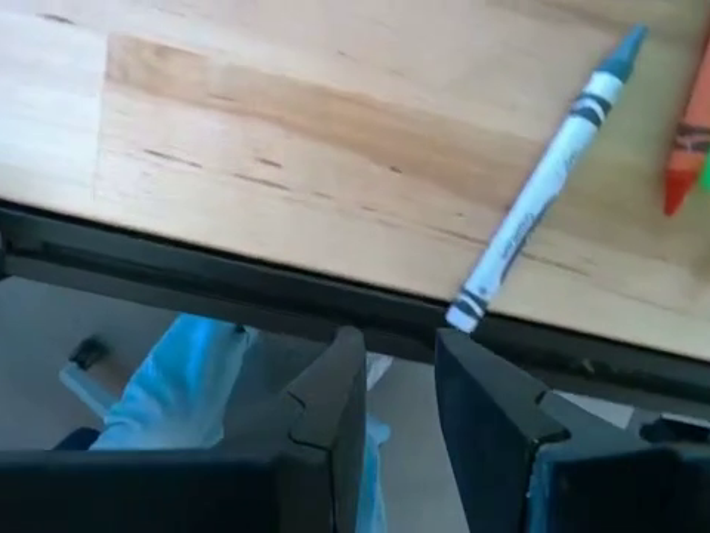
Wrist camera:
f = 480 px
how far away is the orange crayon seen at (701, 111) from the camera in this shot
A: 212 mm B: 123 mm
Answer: B
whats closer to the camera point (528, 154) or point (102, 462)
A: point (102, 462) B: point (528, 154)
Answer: A
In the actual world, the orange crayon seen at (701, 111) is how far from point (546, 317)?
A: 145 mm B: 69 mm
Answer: B
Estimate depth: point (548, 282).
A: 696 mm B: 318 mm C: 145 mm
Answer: C
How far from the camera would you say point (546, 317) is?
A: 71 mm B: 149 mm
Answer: B
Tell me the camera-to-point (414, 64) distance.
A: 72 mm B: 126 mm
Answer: B
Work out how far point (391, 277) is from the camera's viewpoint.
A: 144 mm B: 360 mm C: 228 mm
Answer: A
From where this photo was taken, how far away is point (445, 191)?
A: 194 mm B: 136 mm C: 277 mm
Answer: B
